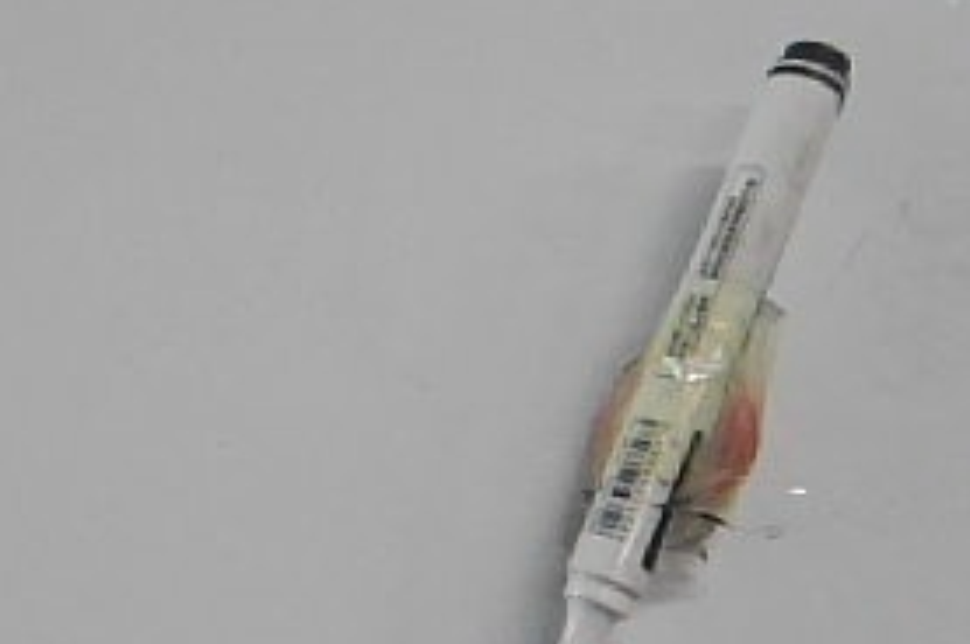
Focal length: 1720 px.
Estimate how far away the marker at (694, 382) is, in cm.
32.1
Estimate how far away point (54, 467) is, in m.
0.333
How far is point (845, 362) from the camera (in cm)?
34.2
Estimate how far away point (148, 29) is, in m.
0.352
